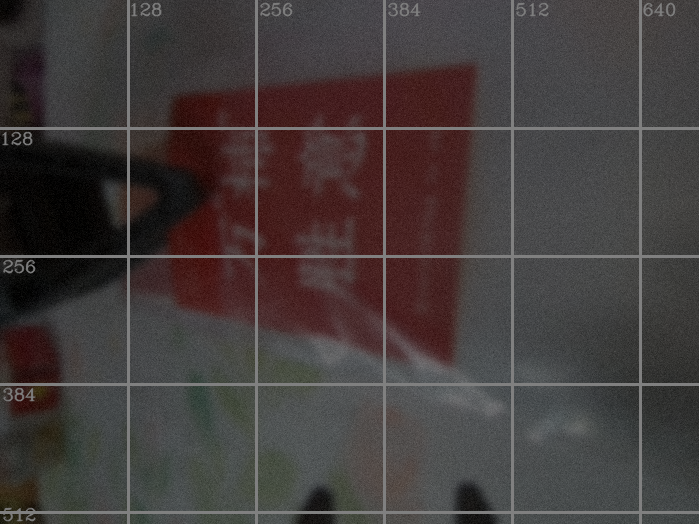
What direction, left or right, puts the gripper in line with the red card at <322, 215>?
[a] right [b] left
b
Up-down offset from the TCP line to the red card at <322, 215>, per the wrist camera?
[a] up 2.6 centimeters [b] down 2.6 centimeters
a
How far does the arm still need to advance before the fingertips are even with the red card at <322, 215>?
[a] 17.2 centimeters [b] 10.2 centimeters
b
